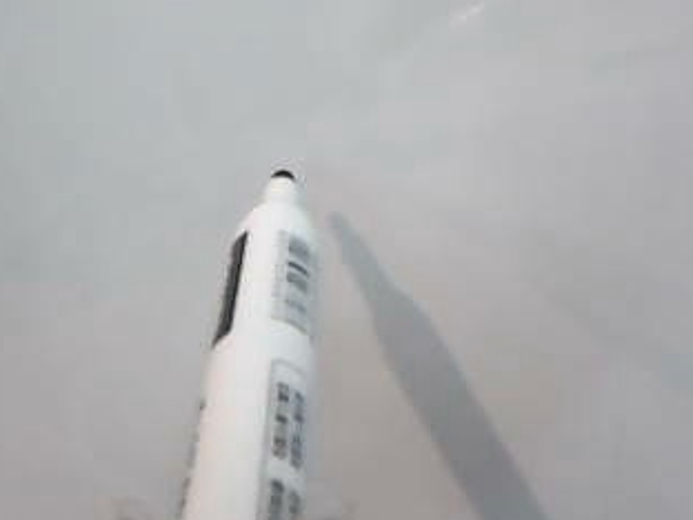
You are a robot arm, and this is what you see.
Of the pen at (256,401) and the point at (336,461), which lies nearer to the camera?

The pen at (256,401) is closer to the camera.

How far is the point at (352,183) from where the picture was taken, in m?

Estimated at 0.220 m.

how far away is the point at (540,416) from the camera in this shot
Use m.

I'd say 0.222 m.

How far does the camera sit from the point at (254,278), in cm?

I'd say 14.9 cm.

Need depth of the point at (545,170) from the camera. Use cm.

Looks like 19.3 cm.

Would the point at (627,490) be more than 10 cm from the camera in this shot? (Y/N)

Y

